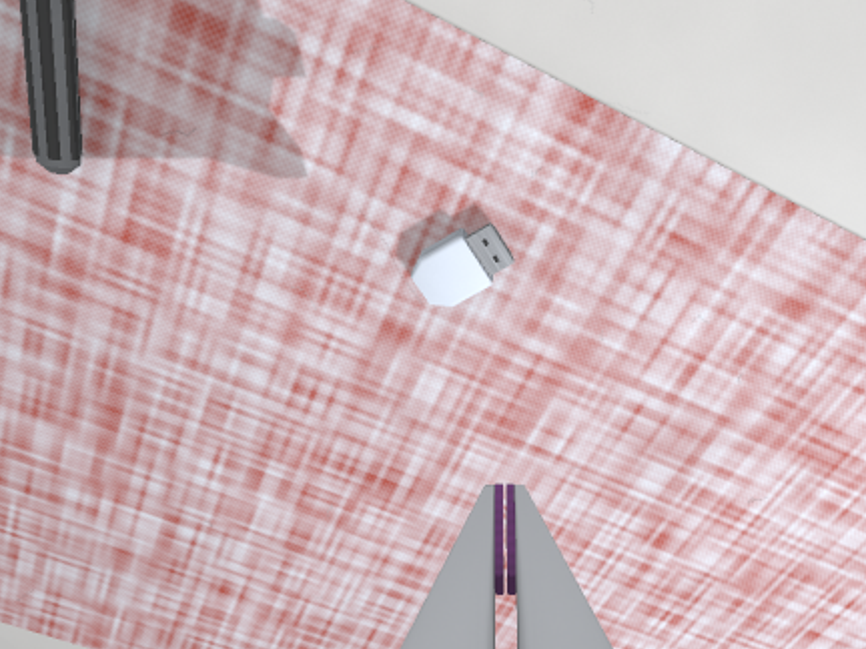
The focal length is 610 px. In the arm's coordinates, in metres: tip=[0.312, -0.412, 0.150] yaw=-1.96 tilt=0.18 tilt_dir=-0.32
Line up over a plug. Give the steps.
Plug: pixel (460, 265)
Spot straight below the gripper: (505, 326)
Offset right in the picture ~ -0.014 m
Offset up in the picture ~ 0.026 m
Picture right, in the arm's axes = (cos(yaw), sin(yaw)) = (cos(-1.96), sin(-1.96)) = (-0.379, -0.925)
Picture up, in the arm's axes = (-sin(yaw), cos(yaw)) = (0.925, -0.379)
Move = offset right * picture right + offset up * picture up = -0.014 * (-0.379, -0.925) + 0.026 * (0.925, -0.379) = (0.029, 0.003) m
Target = tip + move = (0.312, -0.412) + (0.029, 0.003) = (0.341, -0.409) m
Length of the move = sqrt(0.029**2 + 0.003**2) = 0.029 m
Lined up before the move (within 0.02 m)? 0.029 >= 0.02, so no
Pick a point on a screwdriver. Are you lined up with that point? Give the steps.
Screwdriver: pixel (51, 53)
Spot straight below the gripper: (505, 326)
Offset right in the picture ~ -0.120 m
Offset up in the picture ~ 0.086 m
Picture right, in the arm's axes = (cos(yaw), sin(yaw)) = (cos(-1.96), sin(-1.96)) = (-0.379, -0.925)
Picture up, in the arm's axes = (-sin(yaw), cos(yaw)) = (0.925, -0.379)
Move = offset right * picture right + offset up * picture up = -0.120 * (-0.379, -0.925) + 0.086 * (0.925, -0.379) = (0.125, 0.078) m
Target = tip + move = (0.312, -0.412) + (0.125, 0.078) = (0.437, -0.334) m
Length of the move = sqrt(0.125**2 + 0.078**2) = 0.147 m
Lined up (within 0.02 m)? 0.147 >= 0.02, so no
